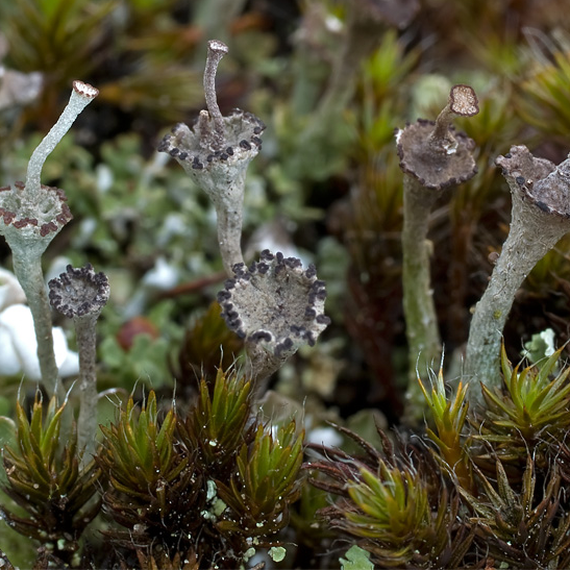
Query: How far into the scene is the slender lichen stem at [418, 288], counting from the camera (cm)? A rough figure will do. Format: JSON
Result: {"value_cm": 10}
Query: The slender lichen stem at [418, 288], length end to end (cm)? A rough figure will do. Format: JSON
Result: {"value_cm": 2}
